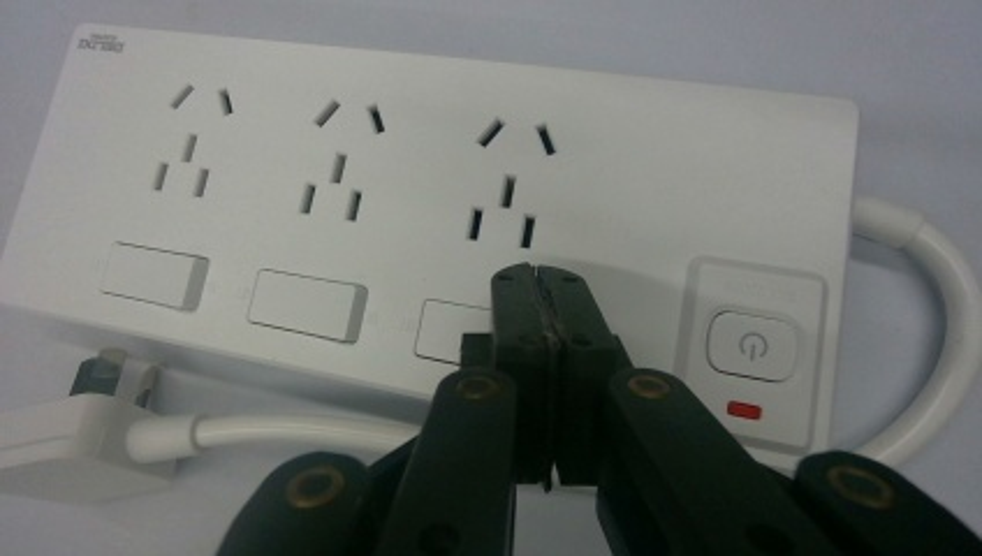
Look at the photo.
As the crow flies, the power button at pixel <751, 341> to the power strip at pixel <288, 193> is 5 inches.
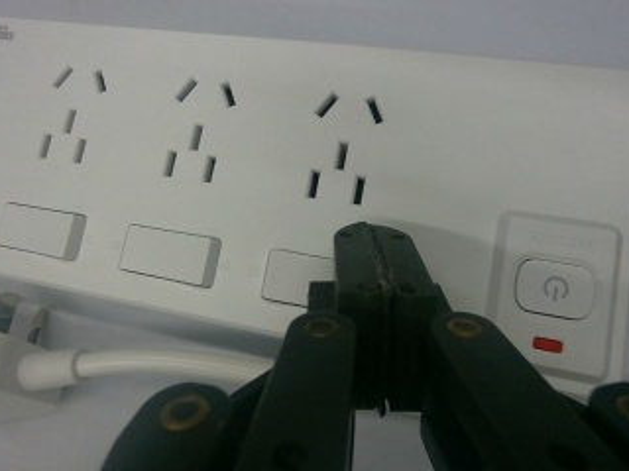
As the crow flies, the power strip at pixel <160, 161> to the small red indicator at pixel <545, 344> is 5 inches.
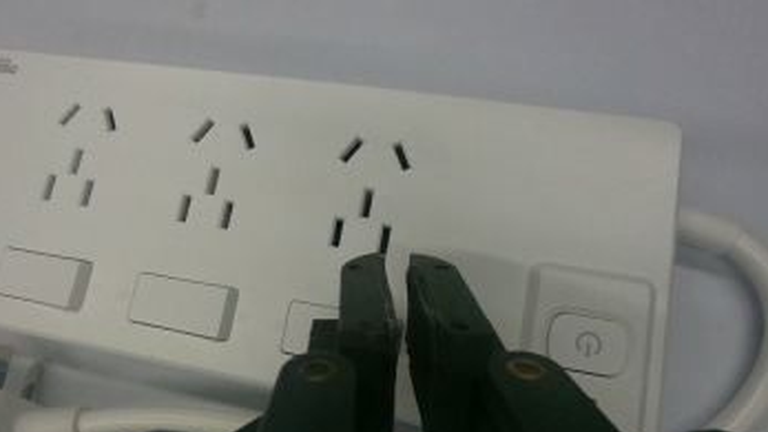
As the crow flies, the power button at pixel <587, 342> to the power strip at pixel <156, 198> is 5 inches.
